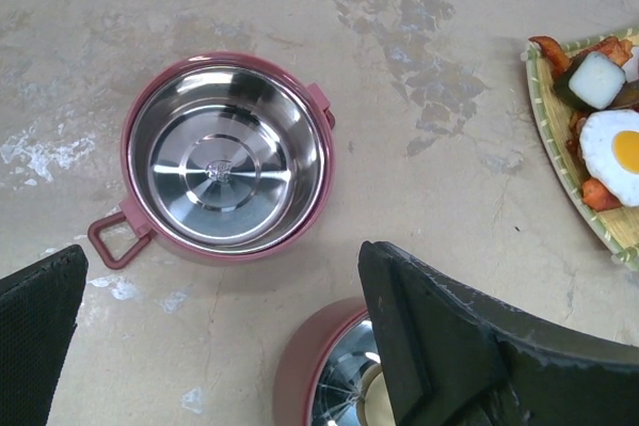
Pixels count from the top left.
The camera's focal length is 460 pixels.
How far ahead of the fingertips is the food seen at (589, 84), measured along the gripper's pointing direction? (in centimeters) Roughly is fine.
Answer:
25 centimeters
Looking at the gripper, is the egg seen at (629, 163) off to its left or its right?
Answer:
right
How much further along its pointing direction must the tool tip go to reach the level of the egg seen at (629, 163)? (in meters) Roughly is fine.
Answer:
0.19 meters
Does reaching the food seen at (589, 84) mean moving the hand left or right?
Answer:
right
